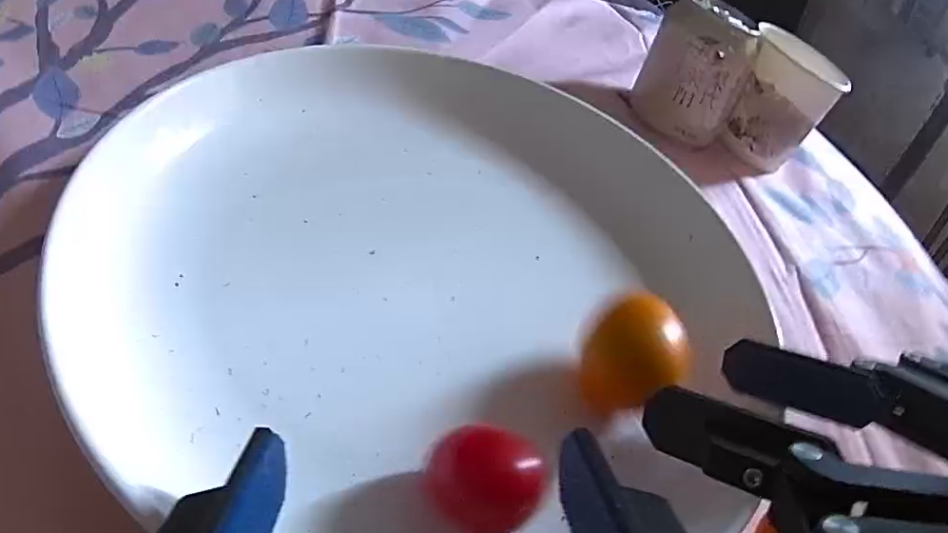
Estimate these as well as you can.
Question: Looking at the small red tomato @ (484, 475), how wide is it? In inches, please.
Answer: 1.1 inches.

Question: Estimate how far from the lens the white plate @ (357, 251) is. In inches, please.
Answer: 8.3 inches.

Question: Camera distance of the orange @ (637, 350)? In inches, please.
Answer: 6.6 inches.

